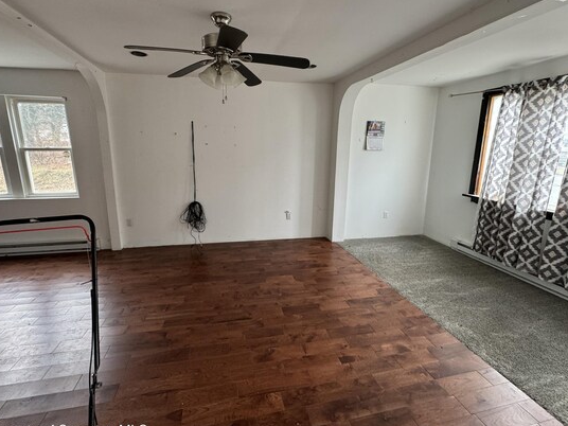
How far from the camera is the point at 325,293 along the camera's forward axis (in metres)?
2.82

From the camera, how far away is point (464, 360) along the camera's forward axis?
201cm

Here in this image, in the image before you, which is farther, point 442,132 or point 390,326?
point 442,132

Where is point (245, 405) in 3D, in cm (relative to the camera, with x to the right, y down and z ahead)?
(-23, 112, 161)

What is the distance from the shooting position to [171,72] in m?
3.30

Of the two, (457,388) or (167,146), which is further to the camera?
(167,146)

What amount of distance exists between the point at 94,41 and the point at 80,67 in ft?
2.29

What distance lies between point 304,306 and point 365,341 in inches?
24.2

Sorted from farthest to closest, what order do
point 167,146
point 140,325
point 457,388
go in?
1. point 167,146
2. point 140,325
3. point 457,388

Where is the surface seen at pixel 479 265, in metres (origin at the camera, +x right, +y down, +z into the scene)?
(2.49, 0.66, 3.53)

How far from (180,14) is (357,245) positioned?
3.55m

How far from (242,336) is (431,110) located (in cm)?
427

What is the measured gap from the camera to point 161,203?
3.81 meters

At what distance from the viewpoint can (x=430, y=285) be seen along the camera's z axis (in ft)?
9.94

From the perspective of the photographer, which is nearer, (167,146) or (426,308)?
(426,308)

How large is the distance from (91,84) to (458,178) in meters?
5.08

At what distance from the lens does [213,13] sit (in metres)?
1.78

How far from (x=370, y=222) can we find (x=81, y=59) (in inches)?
172

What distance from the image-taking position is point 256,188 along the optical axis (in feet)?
13.3

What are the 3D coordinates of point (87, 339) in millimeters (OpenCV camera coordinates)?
(-1532, 978, 2075)

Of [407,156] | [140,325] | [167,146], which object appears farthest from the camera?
[407,156]

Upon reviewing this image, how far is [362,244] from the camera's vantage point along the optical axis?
4.20m

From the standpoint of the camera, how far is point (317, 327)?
2292 millimetres
